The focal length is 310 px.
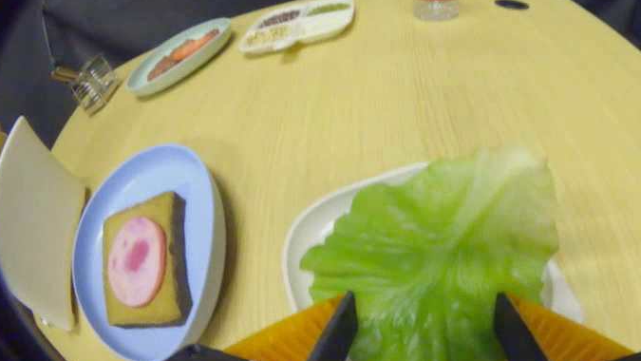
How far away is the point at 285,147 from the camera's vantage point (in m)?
0.262

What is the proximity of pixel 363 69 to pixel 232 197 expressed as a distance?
0.194 metres

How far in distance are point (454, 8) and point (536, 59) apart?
15.1 cm

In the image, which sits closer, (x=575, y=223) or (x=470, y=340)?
(x=470, y=340)

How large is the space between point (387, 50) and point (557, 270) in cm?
30.7

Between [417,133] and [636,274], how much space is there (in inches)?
8.00

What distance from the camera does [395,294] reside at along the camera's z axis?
137 mm

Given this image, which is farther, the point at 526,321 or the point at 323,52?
the point at 323,52

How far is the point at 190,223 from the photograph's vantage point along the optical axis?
0.739 ft

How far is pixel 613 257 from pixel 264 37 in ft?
1.589

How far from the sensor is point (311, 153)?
0.248 m

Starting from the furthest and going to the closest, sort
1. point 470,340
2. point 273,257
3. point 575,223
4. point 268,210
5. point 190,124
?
point 190,124
point 268,210
point 273,257
point 575,223
point 470,340

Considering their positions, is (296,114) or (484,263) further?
(296,114)

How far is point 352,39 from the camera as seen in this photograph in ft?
1.162

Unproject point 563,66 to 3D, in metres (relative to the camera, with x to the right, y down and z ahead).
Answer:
(0.245, -0.147, 0.227)

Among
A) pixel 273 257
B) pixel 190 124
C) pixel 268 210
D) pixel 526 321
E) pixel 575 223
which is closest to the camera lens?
pixel 526 321

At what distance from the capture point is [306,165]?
0.242 meters

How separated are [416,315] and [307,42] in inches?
14.43

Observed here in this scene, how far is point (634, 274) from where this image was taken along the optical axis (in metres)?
0.103

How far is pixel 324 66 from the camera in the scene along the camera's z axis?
328 mm

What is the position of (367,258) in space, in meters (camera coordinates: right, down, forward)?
(0.023, 0.046, 0.152)

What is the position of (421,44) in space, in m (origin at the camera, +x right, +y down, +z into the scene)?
(0.104, -0.184, 0.311)

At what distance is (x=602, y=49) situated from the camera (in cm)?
22.4
